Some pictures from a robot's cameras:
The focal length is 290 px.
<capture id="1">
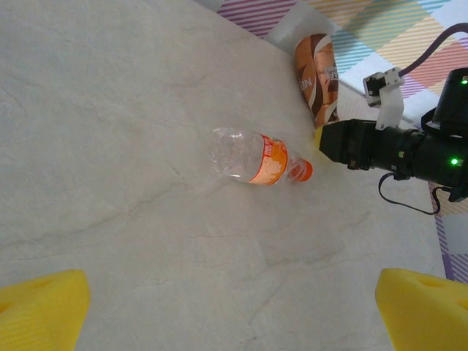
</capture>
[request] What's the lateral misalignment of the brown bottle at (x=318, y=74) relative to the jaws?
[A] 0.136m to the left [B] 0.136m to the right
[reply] B
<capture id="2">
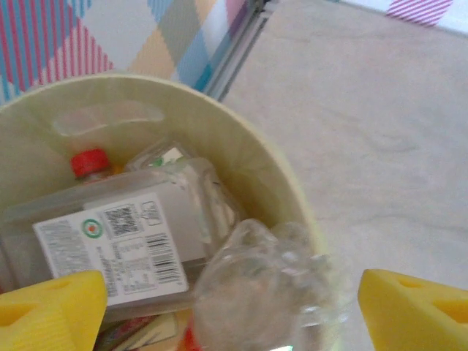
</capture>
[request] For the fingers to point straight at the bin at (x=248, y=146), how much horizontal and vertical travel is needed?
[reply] 0.011m to the right / 0.010m up
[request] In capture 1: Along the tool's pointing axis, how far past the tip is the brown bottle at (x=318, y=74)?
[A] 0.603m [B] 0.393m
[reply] B
